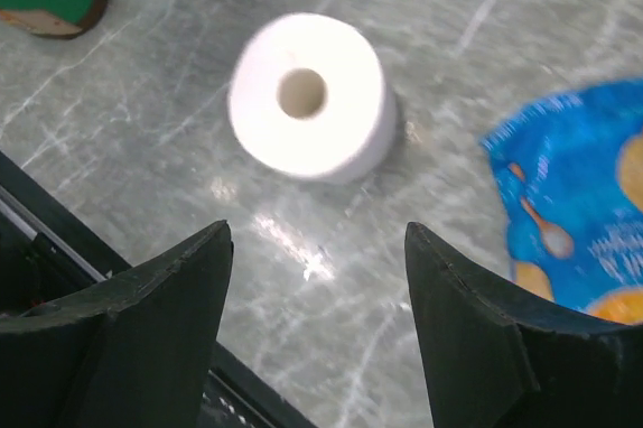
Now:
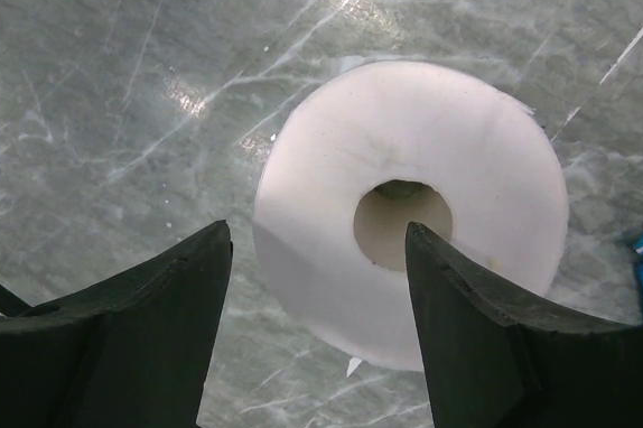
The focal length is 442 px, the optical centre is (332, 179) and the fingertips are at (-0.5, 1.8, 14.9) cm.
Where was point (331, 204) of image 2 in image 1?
[265, 85]
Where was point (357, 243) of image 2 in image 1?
[279, 105]
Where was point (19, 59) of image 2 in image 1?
[118, 74]
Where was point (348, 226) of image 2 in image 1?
[274, 96]
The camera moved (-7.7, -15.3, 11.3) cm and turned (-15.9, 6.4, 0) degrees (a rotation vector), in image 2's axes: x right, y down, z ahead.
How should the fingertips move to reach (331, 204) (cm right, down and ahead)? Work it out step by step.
In image 1: (265, 85)
Lens distortion: small
Without the rotation = (265, 85) rotated by (15.9, -6.4, 0) degrees = (203, -60)
Shift in y = -60 - 204 = -264 px
Pixels from centre = -60 - 179 = -239 px
Depth = (focal length · move down - pixels from centre · move ahead) / shift = (442 · (-15.3) - (-239) · 11.3) / (-264) = (-6762.6 - (-2700.7)) / (-264) = -4061.9 / (-264) = 15.4 cm
Right of the camera = (x - centre x) · depth / focal length = (331 - 332) · 15.4 / 442 = 0.0 cm
Down from the camera = (y - centre y) · depth / focal length = (204 - 179) · 15.4 / 442 = 0.9 cm
From the fingertips = (right, down, depth) - fingertips = (0.0, 0.9, 15.4) - (-0.5, 1.8, 14.9) = (0.5, -0.9, 0.5) cm
Between the fingers? maybe
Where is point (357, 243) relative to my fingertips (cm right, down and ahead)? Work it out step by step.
In image 1: (279, 105)
Lens distortion: small
Without the rotation = (279, 105) rotated by (15.9, -6.4, 0) degrees = (220, -34)
Shift in y = -34 - 243 = -277 px
Pixels from centre = -34 - 179 = -213 px
Depth = (focal length · move down - pixels from centre · move ahead) / shift = (442 · (-15.3) - (-213) · 11.3) / (-277) = (-6762.6 - (-2406.9)) / (-277) = -4355.7 / (-277) = 15.7 cm
Right of the camera = (x - centre x) · depth / focal length = (357 - 332) · 15.7 / 442 = 0.9 cm
Down from the camera = (y - centre y) · depth / focal length = (243 - 179) · 15.7 / 442 = 2.3 cm
From the fingertips = (right, down, depth) - fingertips = (0.9, 2.3, 15.7) - (-0.5, 1.8, 14.9) = (1.4, 0.5, 0.8) cm
Between the fingers? yes
